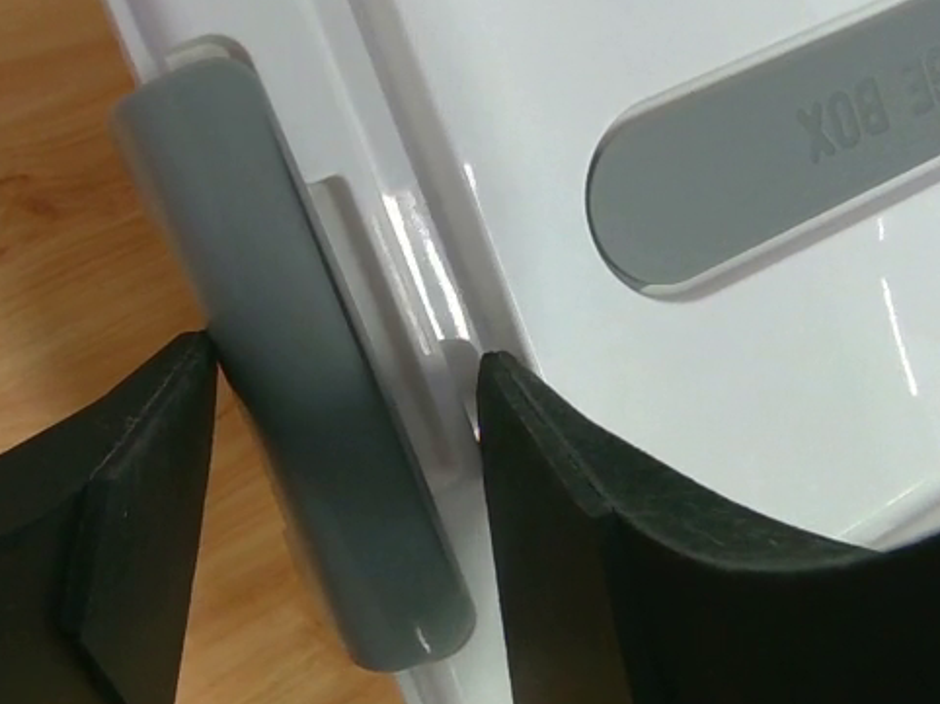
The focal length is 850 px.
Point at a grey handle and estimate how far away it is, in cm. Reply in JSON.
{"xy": [195, 121], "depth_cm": 12.9}
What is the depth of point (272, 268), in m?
0.133
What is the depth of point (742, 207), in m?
0.155
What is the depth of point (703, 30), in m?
0.152
